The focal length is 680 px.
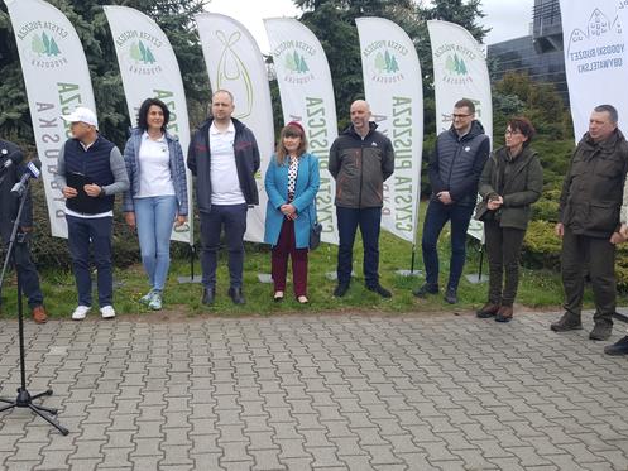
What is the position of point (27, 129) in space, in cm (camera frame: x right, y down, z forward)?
(-408, -151, 949)

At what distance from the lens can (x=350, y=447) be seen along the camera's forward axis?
12.9 feet

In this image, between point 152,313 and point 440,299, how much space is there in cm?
299

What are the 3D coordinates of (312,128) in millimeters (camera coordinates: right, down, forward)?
(-17, -1264, 8035)

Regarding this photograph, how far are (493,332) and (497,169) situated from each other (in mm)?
1547

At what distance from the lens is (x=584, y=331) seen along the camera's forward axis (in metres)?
6.42

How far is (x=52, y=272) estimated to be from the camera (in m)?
7.77

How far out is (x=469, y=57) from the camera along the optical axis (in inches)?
318

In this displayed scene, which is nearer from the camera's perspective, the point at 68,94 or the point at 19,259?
the point at 19,259

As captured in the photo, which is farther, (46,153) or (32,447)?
(46,153)

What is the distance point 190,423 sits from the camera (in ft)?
13.7

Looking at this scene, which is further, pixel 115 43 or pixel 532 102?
pixel 532 102

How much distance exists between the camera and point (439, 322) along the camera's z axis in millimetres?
6661

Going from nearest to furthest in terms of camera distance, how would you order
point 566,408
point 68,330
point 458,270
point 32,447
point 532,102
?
point 32,447, point 566,408, point 68,330, point 458,270, point 532,102

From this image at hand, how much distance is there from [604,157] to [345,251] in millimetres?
2608

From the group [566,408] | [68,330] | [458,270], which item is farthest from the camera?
[458,270]

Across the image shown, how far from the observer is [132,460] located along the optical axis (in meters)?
3.67

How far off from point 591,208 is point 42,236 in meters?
5.74

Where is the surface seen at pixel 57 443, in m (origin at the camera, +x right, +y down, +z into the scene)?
(-1.47, 1.19, 3.83)

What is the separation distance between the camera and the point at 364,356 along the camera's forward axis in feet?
18.3

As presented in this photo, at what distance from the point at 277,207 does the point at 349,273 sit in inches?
43.1

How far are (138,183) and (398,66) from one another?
132 inches

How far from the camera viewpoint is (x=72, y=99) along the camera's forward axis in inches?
278
